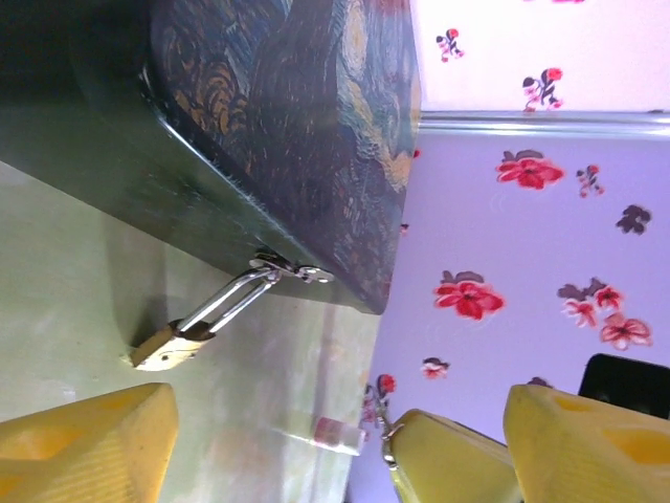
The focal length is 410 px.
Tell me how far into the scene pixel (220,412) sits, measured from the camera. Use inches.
10.2 inches
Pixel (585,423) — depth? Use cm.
7.0 centimeters
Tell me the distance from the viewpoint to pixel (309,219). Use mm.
143 millimeters
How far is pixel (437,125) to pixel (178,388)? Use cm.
77.9 centimeters
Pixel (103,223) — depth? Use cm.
16.3 centimeters
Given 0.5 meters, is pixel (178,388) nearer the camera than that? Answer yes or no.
yes
